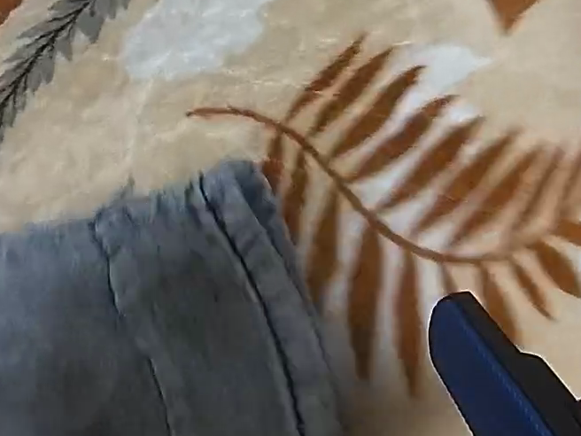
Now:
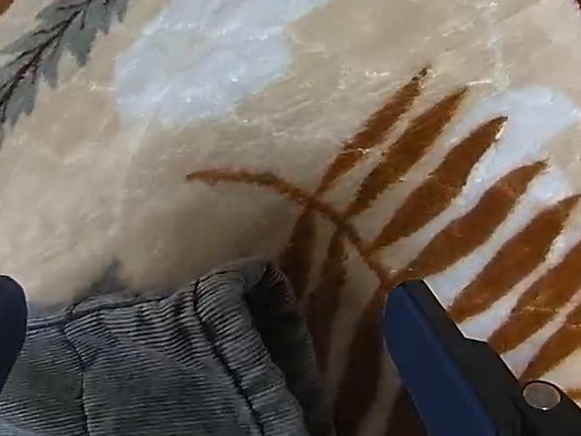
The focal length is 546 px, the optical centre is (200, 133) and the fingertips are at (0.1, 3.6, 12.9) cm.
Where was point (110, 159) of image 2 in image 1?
[123, 108]
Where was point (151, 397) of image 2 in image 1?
[167, 271]
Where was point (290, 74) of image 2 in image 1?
[262, 40]
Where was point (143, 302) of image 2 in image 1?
[160, 194]
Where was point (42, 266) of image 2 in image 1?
[65, 194]
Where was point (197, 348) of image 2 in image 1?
[203, 222]
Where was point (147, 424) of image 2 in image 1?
[164, 293]
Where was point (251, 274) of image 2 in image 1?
[241, 168]
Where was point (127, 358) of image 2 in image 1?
[147, 242]
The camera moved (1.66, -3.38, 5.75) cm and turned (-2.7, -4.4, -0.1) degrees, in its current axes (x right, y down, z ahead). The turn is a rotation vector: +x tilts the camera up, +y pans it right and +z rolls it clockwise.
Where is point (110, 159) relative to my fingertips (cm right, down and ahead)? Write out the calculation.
Match in image 1: (123, 108)
Lens distortion: small
Without the rotation = (123, 108) rotated by (2.7, 4.4, 0.1) degrees = (165, 82)
Disparity in y = 82 - 159 = -77 px
Pixels from centre = 82 - 133 = -51 px
Depth = (focal length * move down - pixels from centre * move ahead) / disparity = (546 * (-3.38) - (-51) * 5.75) / (-77) = (-1845.48 - (-293.25)) / (-77) = -1552.23 / (-77) = 20.2 cm
Right of the camera = (x - centre x) * depth / focal length = (110 - 200) * 20.2 / 546 = -3.3 cm
Down from the camera = (y - centre y) * depth / focal length = (159 - 133) * 20.2 / 546 = 1.0 cm
From the fingertips = (right, down, depth) - fingertips = (-3.3, 1.0, 20.2) - (0.1, 3.6, 12.9) = (-3.4, -2.6, 7.3) cm
Between the fingers? no
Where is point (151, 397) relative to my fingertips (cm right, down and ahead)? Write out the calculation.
Match in image 1: (167, 271)
Lens distortion: too large to triangulate
Depth ~ 14.1 cm
Right of the camera ~ -1.4 cm
Down from the camera ~ 7.4 cm
From the fingertips = (right, down, depth) - fingertips = (-1.4, 7.4, 14.1) - (0.1, 3.6, 12.9) = (-1.5, 3.8, 1.2) cm
Between the fingers? no
